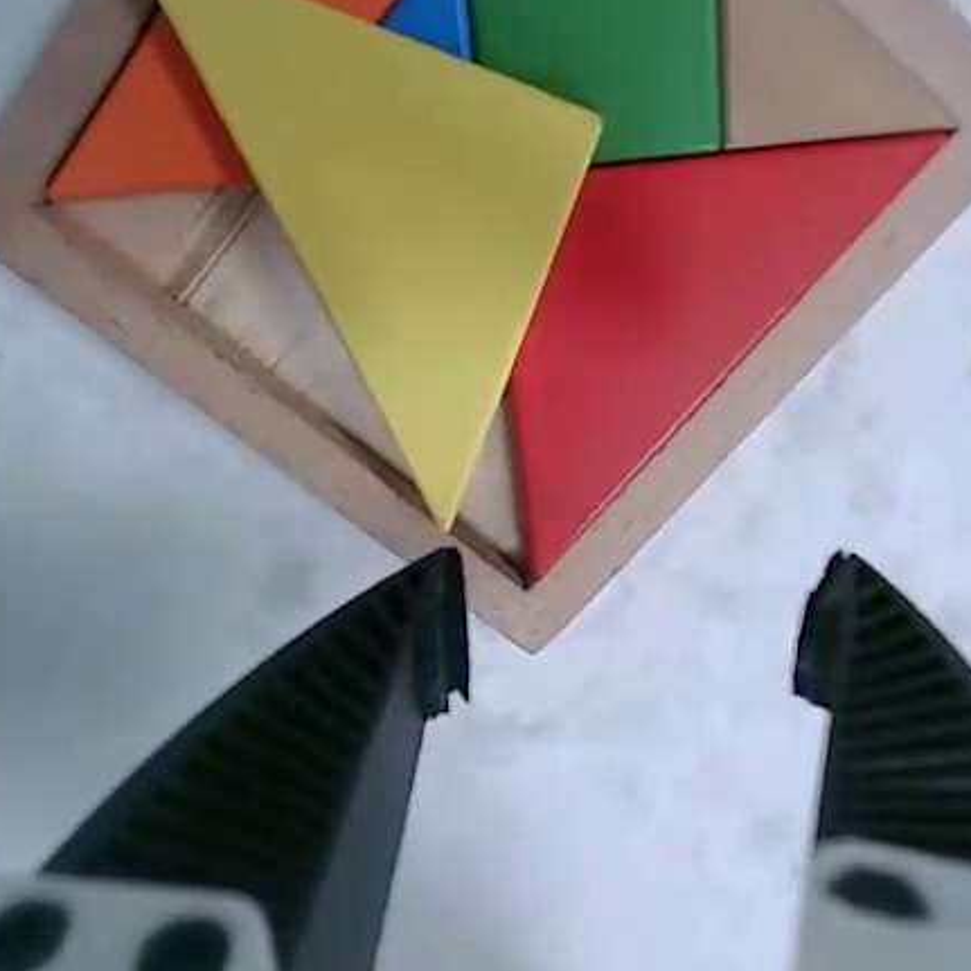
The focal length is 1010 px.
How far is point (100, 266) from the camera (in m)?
0.16
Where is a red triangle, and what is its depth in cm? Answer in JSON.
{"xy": [688, 255], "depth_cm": 15.8}
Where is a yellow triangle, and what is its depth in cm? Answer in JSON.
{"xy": [417, 176], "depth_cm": 14.6}
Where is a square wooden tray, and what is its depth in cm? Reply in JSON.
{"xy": [188, 278], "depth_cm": 16.8}
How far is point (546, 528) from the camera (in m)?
0.17
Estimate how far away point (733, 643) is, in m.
0.19
